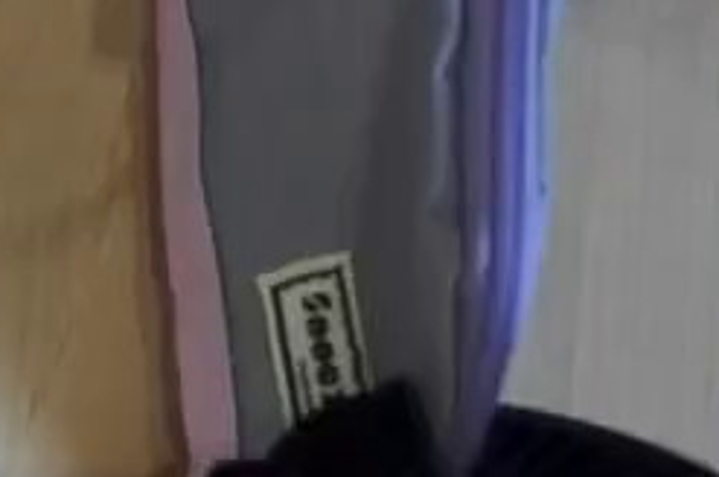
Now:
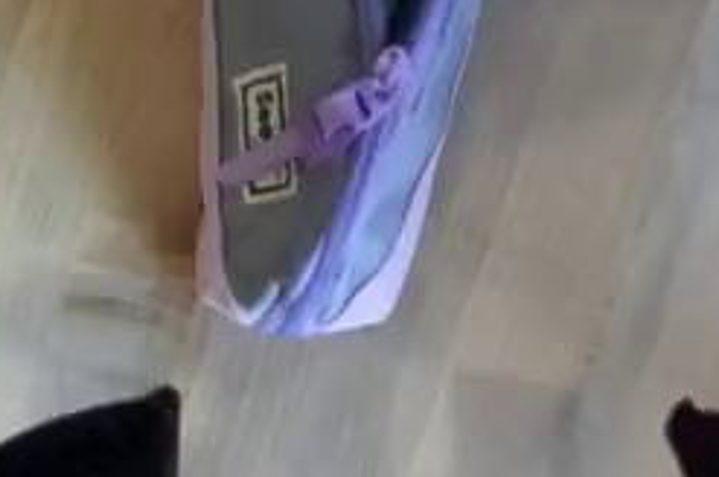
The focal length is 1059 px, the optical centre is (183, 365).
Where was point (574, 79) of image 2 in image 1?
[615, 262]
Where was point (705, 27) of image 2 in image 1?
out of view
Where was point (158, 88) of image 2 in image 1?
[91, 324]
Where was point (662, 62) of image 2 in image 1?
[707, 232]
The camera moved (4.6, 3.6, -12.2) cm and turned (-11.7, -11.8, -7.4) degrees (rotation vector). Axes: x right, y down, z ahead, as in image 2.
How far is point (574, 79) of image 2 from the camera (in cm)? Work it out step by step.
In image 1: (615, 262)
Lens distortion: small
Corrected for the turn = (615, 262) rotated by (11.7, 11.8, 7.4) degrees = (949, 92)
Parallax in x = 949 - 574 = 375 px
Pixels from centre = 949 - 183 = 766 px
Depth = (focal length * move right - pixels from centre * move ahead) / parallax = (1059 * 4.6 - 766 * (-12.2)) / 375 = (4871.4 - (-9345.2)) / 375 = 14216.6 / 375 = 37.9 cm
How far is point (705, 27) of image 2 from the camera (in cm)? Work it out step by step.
In image 1: out of view, so can't triangulate
Depth by eye ≈ 37.8 cm
